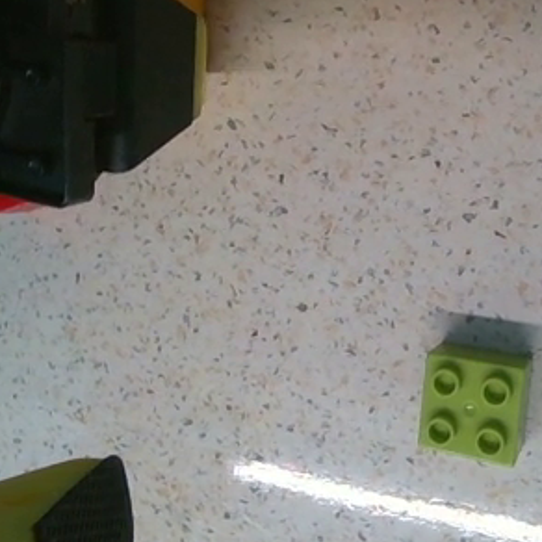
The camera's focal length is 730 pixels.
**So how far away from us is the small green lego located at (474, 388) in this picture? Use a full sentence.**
Seen from the camera, the small green lego located at (474, 388) lies at a depth of 23.0 centimeters.

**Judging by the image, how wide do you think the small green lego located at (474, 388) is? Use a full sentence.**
The estimated width of the small green lego located at (474, 388) is 3.3 centimeters.

